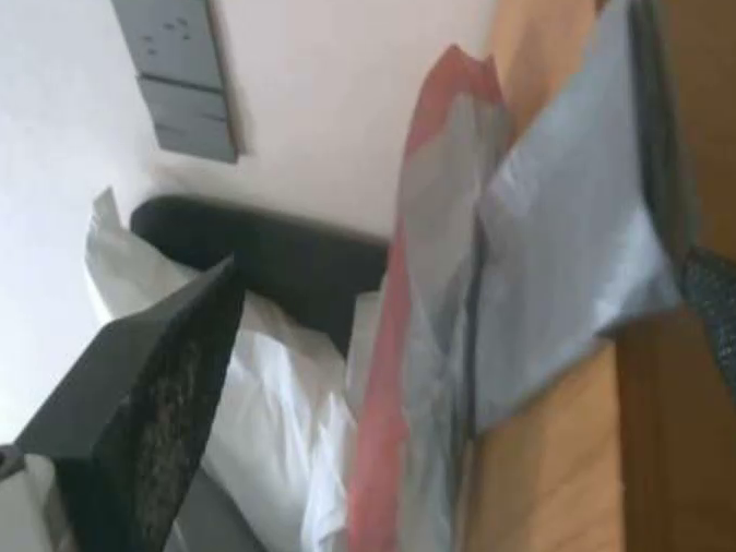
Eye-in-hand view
From the camera, how far is pixel column 26, row 163, in cm? Reply in plain English.
=> It's about 69.6 cm away.
I'd like the distance from the camera to pixel column 714, row 162. [cm] Reply in plain English.
=> That's 15.6 cm.
Roughly how far is pixel column 51, row 307 from pixel column 288, row 431 in the actual scene, in cm? Reply in plain English.
=> About 59.0 cm apart.
Is it pixel column 288, row 431 or pixel column 303, row 71 that's closer to the camera? Reply in plain English.
=> That would be pixel column 303, row 71.
Of the two, pixel column 51, row 307 and pixel column 286, row 205, which is closest to the camera? Reply in plain English.
=> It's pixel column 286, row 205.
Please estimate how far pixel column 693, row 376 lies from pixel column 26, row 163. [cm] Reply in plain English.
=> Approximately 77.0 cm.
Quick sanity check: pixel column 693, row 376 more than 25 cm out from the camera?
=> no
